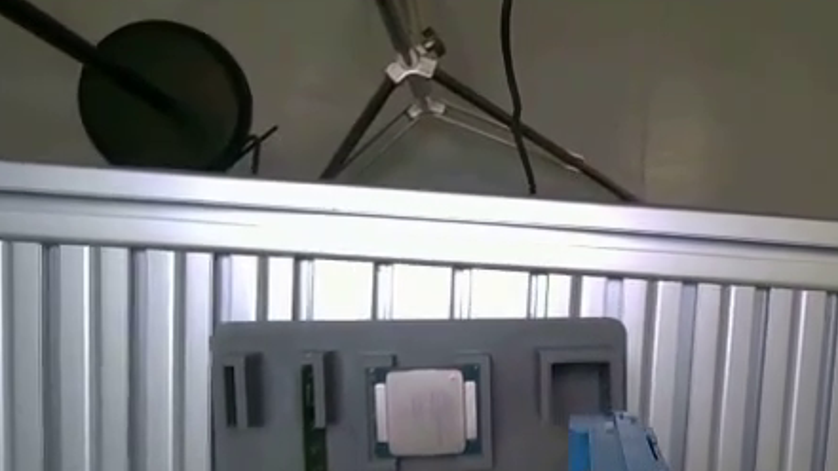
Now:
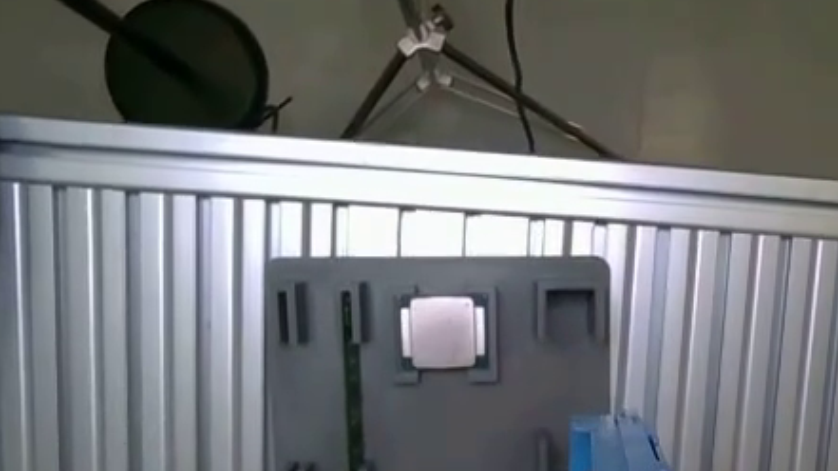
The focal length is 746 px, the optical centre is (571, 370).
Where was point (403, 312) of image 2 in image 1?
[378, 388]
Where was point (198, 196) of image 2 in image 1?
[132, 249]
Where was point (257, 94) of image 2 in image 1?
[239, 124]
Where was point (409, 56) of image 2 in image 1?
[398, 82]
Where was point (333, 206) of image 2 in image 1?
[295, 259]
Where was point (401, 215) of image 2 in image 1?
[377, 270]
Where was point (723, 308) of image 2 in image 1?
[760, 377]
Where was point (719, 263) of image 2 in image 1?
[755, 323]
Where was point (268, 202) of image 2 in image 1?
[217, 256]
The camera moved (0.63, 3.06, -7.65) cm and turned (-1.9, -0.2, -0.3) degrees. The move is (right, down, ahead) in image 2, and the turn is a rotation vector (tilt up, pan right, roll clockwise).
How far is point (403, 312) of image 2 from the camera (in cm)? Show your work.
Same point in image 1: (378, 388)
Lens distortion: small
With the camera's turn undone = (378, 388) rotated by (1.9, 0.2, 0.3) degrees = (381, 362)
Parallax in y = 362 - 312 = 50 px
Pixels from centre = 362 - 370 = -8 px
Depth = (focal length * move down - pixels from centre * move ahead) / parallax = (746 * 3.06 - (-8) * (-7.65)) / 50 = (2282.76 - 61.2) / 50 = 2221.56 / 50 = 44.4 cm
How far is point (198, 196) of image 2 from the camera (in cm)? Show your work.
Same point in image 1: (132, 249)
Lens distortion: small
With the camera's turn undone = (132, 249) rotated by (1.9, 0.2, 0.3) degrees = (134, 221)
Parallax in x = 134 - 198 = -64 px
Pixels from centre = 134 - 571 = -437 px
Depth = (focal length * move right - pixels from centre * move ahead) / parallax = (746 * 0.63 - (-437) * (-7.65)) / (-64) = (469.98 - 3343.05) / (-64) = -2873.07 / (-64) = 44.9 cm
